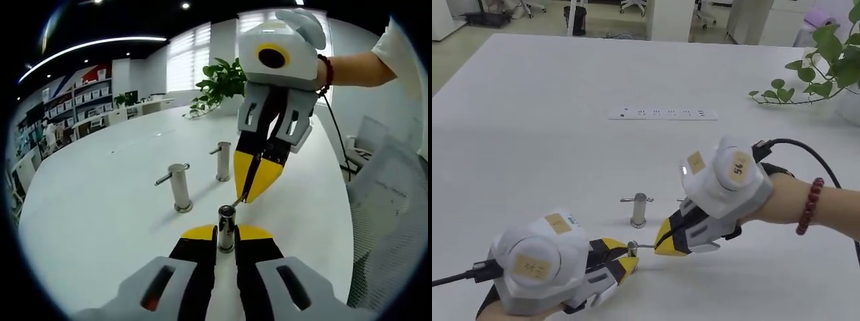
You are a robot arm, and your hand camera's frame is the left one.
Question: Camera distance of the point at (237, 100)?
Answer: 0.721 m

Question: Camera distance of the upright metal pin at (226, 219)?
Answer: 0.106 m

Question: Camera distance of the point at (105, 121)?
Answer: 2.119 m

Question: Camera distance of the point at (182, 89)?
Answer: 3.231 m

